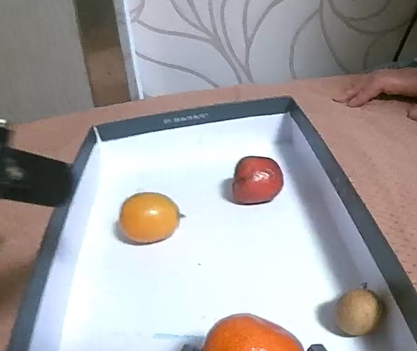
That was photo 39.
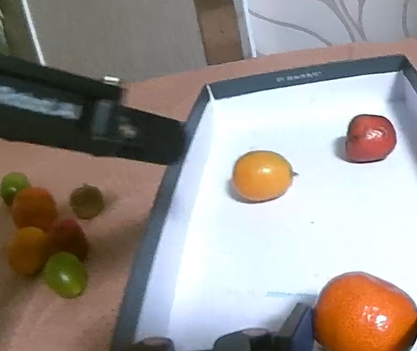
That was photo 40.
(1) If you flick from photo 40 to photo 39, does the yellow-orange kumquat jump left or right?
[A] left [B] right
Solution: A
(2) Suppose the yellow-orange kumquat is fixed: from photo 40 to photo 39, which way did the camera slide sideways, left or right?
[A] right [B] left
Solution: A
